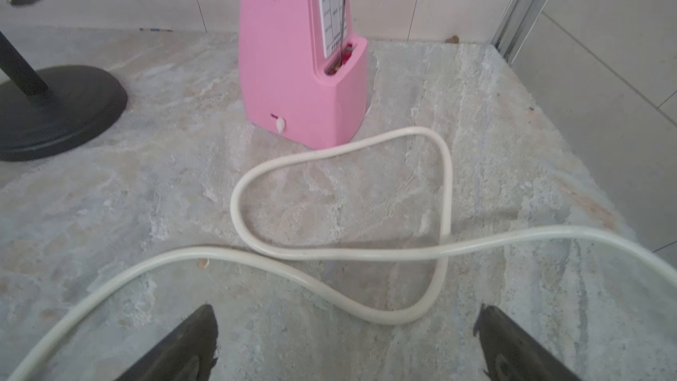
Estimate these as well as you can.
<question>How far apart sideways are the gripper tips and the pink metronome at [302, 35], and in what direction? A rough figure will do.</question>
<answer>Left 0.03 meters.</answer>
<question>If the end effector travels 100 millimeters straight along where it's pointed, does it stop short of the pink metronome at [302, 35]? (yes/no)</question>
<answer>Yes.</answer>
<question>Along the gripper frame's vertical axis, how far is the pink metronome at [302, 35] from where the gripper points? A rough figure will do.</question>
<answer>Up 0.08 meters.</answer>
